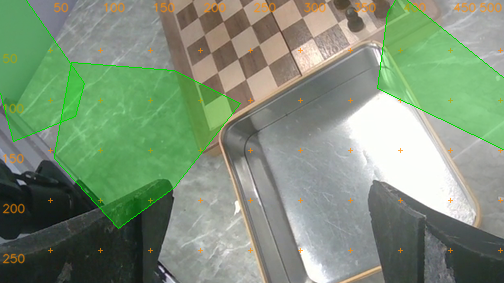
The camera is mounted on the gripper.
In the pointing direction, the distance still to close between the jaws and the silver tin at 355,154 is 136 mm.
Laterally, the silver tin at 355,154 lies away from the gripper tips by 76 mm to the right.
